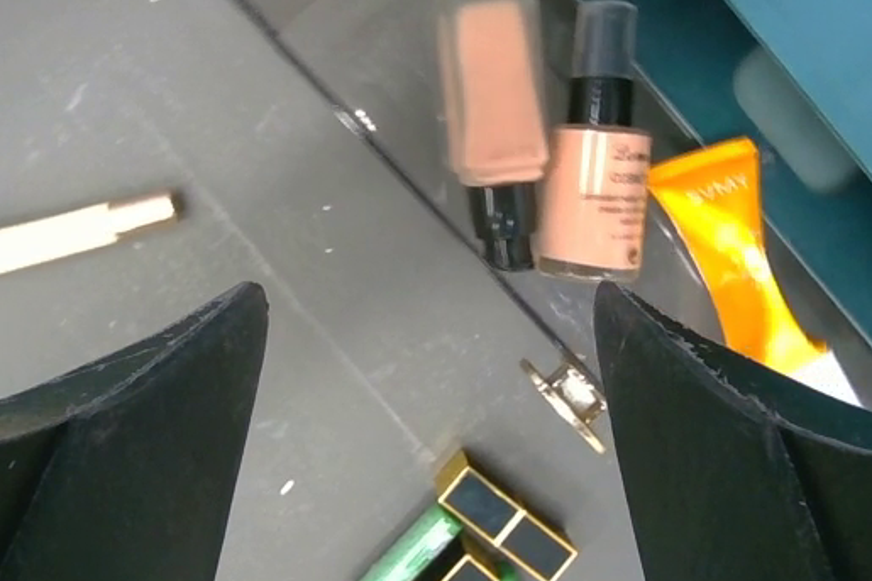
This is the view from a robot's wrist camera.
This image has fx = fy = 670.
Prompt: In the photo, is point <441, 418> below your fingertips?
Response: Yep.

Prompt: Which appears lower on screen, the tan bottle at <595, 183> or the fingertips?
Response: The fingertips.

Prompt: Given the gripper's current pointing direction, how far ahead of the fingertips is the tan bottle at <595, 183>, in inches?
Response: 2.8 in.

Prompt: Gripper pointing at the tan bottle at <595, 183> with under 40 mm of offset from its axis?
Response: Nope.

